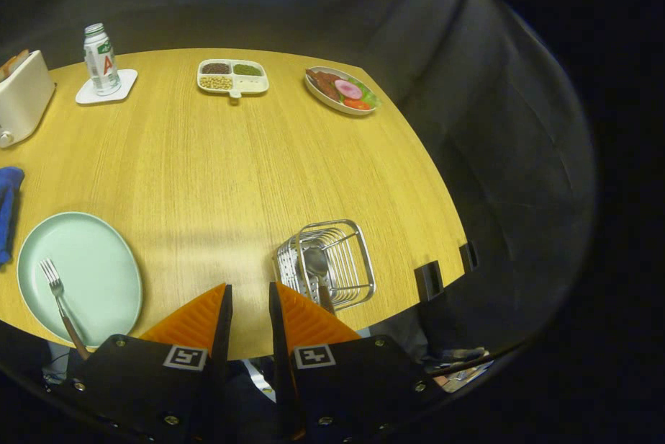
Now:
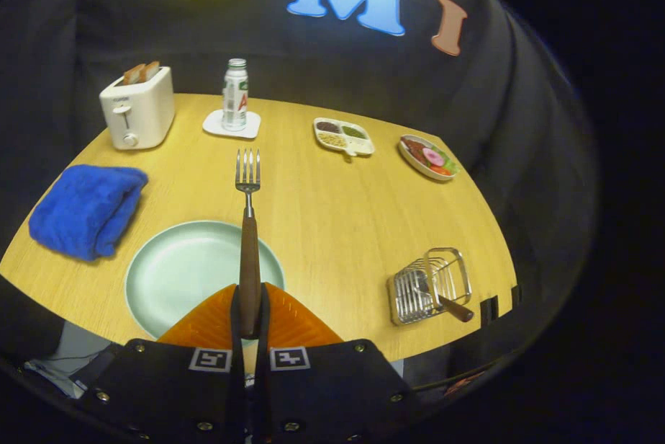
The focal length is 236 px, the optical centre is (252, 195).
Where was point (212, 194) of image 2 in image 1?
[78, 176]
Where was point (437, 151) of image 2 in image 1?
[354, 83]
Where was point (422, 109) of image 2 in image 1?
[339, 40]
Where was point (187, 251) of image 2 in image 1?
[56, 244]
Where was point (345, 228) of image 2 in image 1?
[218, 190]
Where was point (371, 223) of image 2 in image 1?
[253, 178]
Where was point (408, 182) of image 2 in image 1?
[312, 122]
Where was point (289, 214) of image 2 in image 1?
[152, 182]
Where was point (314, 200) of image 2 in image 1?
[183, 159]
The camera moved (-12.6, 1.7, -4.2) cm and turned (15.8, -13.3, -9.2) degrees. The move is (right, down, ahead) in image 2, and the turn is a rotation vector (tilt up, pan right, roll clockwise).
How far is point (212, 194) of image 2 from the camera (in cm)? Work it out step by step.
In image 1: (78, 176)
Lens distortion: too large to triangulate
Estimated depth: about 38.0 cm
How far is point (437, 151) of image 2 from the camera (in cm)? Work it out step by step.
In image 1: (354, 83)
Lens distortion: too large to triangulate
Estimated depth: about 52.8 cm
